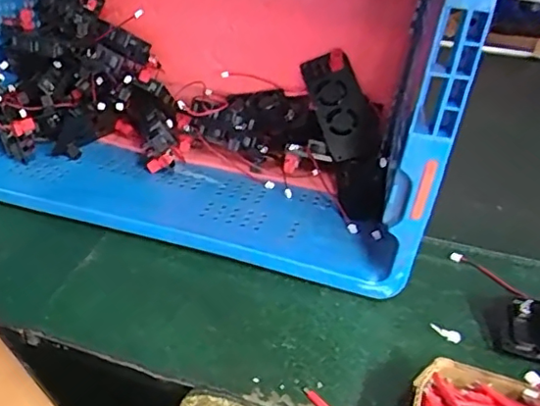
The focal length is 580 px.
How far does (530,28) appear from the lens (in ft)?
4.506

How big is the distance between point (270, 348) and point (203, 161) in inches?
12.15

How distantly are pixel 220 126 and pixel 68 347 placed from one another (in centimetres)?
35.1

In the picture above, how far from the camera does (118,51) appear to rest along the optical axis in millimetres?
698

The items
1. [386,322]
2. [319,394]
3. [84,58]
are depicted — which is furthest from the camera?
[84,58]

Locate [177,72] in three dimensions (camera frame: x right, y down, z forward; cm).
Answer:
(-12.6, -17.2, 77.2)

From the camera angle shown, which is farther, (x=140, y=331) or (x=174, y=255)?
(x=174, y=255)

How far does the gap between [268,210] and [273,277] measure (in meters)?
0.103

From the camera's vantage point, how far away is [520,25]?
4.717 ft

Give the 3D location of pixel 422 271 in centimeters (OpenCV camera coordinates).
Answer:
(14.3, 6.8, 59.3)

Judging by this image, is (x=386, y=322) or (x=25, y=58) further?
(x=25, y=58)

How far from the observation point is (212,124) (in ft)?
2.346

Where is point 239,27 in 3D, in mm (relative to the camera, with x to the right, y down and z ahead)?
(-44, -221, 759)

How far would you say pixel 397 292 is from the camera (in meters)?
0.532

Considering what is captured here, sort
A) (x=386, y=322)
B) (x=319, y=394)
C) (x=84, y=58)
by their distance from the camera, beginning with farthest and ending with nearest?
(x=84, y=58), (x=386, y=322), (x=319, y=394)

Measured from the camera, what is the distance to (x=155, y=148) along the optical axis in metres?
0.668

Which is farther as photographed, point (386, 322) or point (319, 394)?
point (386, 322)

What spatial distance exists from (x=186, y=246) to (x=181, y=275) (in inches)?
1.27

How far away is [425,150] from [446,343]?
0.534 ft

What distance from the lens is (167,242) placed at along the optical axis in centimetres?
57.3

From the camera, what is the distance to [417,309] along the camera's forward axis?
541 mm

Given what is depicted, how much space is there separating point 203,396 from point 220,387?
1.8 centimetres

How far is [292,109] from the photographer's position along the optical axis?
74.9 centimetres
